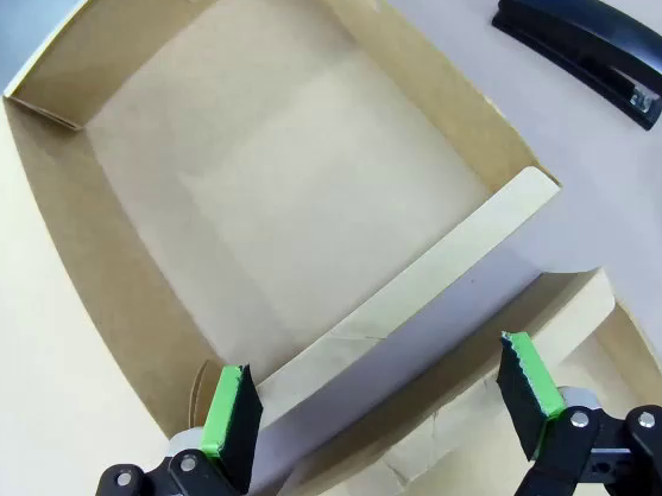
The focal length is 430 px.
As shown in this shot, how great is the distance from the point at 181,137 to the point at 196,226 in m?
0.060

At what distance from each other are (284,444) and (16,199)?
203mm

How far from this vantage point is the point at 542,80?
0.745 ft

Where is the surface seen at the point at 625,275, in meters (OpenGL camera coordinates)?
(0.174, -0.017, -0.213)

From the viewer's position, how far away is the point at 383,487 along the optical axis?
0.139 meters

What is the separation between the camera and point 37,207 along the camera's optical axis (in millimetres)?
179

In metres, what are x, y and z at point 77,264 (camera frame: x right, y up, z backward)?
(-0.123, -0.008, -0.185)

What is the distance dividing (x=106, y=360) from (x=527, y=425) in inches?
6.55

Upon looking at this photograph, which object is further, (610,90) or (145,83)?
(145,83)

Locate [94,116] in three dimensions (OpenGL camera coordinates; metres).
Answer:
(-0.175, 0.096, -0.275)

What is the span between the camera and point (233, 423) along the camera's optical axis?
11.0cm

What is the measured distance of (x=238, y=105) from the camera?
0.835 feet

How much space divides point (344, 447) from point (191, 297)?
0.419 feet

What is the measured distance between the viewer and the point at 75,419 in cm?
16.3

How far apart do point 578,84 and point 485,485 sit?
9.87 inches

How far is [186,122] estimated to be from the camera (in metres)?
0.260

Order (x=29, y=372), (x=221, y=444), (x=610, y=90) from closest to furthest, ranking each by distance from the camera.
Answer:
(x=221, y=444)
(x=29, y=372)
(x=610, y=90)

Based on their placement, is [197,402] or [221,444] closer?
[221,444]

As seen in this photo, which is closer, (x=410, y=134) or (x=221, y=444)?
(x=221, y=444)

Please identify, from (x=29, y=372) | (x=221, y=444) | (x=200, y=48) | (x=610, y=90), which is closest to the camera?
(x=221, y=444)

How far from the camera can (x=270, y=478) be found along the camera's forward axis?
0.238 metres

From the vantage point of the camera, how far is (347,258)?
0.238m

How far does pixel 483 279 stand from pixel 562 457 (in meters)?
0.157
